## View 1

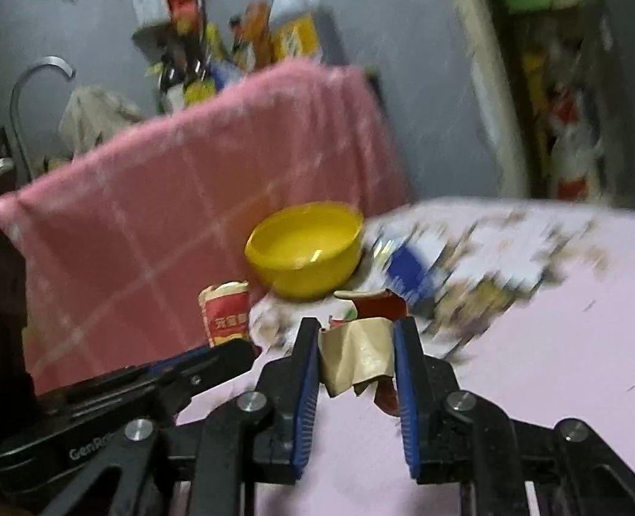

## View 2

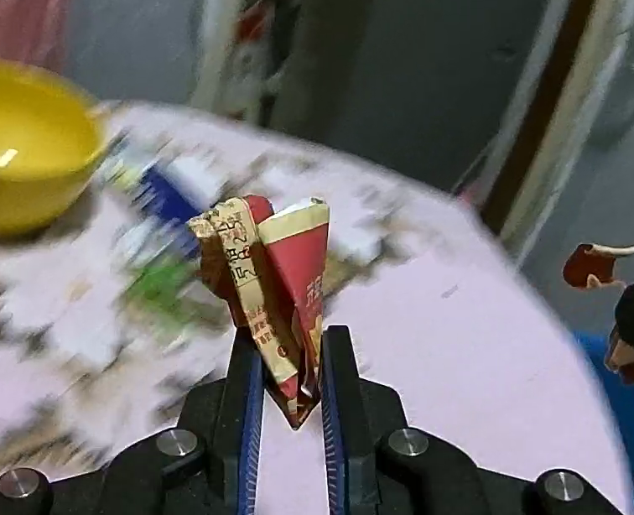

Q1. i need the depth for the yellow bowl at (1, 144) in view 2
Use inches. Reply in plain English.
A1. The yellow bowl at (1, 144) in view 2 sits about 13.0 inches away.

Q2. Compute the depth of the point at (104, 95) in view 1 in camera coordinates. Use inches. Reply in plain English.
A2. It's roughly 27.9 inches from the lens.

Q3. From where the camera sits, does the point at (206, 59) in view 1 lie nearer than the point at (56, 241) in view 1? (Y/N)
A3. N

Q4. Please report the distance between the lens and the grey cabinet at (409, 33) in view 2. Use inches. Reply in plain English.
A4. Close to 44.0 inches.

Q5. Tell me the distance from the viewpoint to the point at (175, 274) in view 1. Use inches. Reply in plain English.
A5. Roughly 14.9 inches from the viewpoint.

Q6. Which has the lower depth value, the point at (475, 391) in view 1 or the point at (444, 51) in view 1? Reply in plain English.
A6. Closer: the point at (475, 391) in view 1

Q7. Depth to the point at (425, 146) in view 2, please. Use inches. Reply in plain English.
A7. I'd estimate 52.1 inches.

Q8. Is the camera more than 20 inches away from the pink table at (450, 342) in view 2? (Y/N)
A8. N

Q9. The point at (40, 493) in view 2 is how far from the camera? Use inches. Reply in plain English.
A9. The depth is 2.8 inches.

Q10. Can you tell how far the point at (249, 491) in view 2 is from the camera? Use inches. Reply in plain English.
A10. I'd estimate 3.3 inches.

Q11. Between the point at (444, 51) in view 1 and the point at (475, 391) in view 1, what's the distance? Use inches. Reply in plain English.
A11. My estimate is 25.8 inches.

